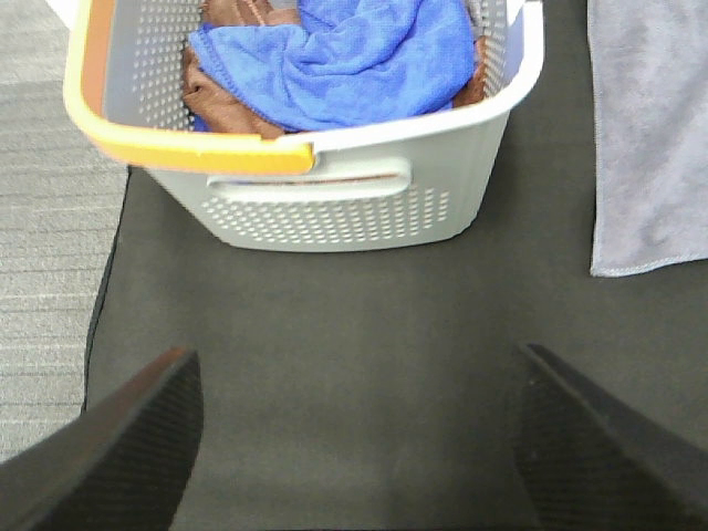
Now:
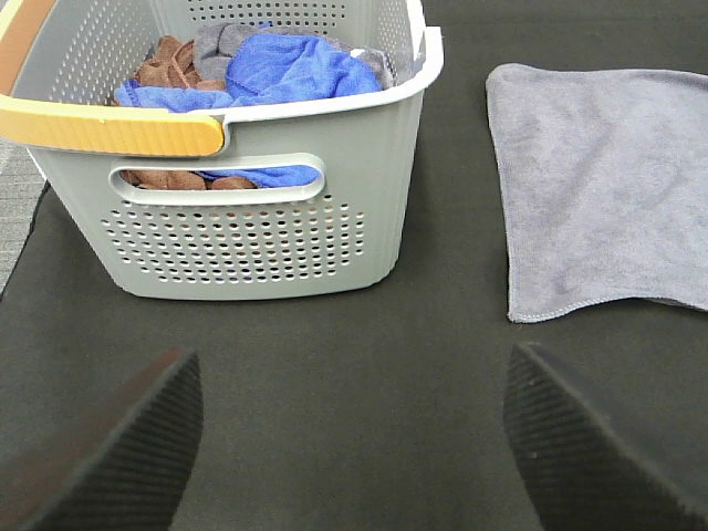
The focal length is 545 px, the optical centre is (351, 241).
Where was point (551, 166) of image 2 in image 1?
[654, 88]
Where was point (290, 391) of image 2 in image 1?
[377, 340]
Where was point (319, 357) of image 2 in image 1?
[402, 309]
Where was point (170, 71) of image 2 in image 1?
[240, 1]
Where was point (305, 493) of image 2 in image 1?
[394, 433]
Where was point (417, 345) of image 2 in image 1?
[496, 299]
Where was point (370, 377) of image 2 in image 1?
[450, 330]
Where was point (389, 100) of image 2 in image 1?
[479, 120]
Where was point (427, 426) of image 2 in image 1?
[503, 378]
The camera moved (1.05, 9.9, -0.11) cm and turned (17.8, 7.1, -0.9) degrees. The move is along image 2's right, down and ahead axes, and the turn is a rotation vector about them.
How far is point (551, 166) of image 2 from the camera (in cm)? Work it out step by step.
Match in image 1: (654, 88)
Lens distortion: small
With the camera's turn undone = (654, 88) rotated by (-17.8, -7.1, 0.9) degrees = (563, 269)
Shift in y = 269 − 166 = 103 px
Pixels from centre = 269 − 241 = 28 px
Depth = (focal length × move down − pixels from centre × move ahead) ÷ shift = (545 × 9.9 − 28 × (-0.11)) ÷ 103 = (5395.5 − (-3.08)) ÷ 103 = 5398.58 ÷ 103 = 52.4 cm
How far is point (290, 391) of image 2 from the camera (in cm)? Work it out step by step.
Match in image 1: (377, 340)
Lens distortion: small
With the camera's turn undone = (377, 340) rotated by (-17.8, -7.1, 0.9) degrees = (305, 532)
Shift in y = 532 − 391 = 141 px
Pixels from centre = 532 − 241 = 291 px
Depth = (focal length × move down − pixels from centre × move ahead) ÷ shift = (545 × 9.9 − 291 × (-0.11)) ÷ 141 = (5395.5 − (-32.01)) ÷ 141 = 5427.51 ÷ 141 = 38.5 cm
